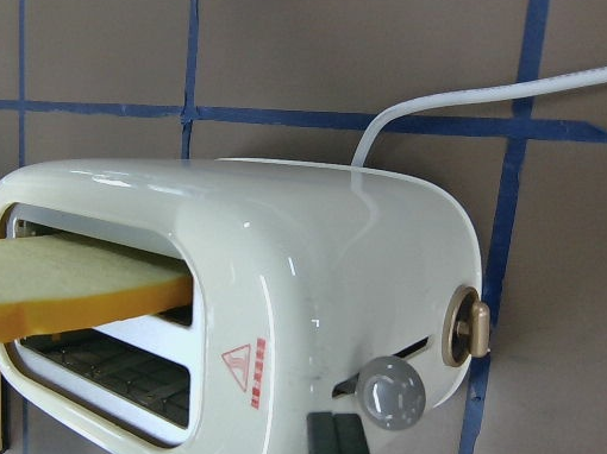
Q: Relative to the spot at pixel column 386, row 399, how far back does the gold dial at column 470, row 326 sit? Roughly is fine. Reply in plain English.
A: Close to 83 millimetres.
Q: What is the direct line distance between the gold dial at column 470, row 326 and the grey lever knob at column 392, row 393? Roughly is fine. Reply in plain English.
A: Approximately 97 millimetres.
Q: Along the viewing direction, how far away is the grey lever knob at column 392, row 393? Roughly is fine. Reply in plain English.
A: I'd estimate 175 millimetres.
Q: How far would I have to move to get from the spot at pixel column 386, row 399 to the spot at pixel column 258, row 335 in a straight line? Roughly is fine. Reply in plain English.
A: Straight line: 46 millimetres.
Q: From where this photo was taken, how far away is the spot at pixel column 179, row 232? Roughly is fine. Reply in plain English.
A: It's roughly 197 millimetres from the lens.
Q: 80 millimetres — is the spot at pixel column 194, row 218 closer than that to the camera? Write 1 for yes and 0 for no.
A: 0
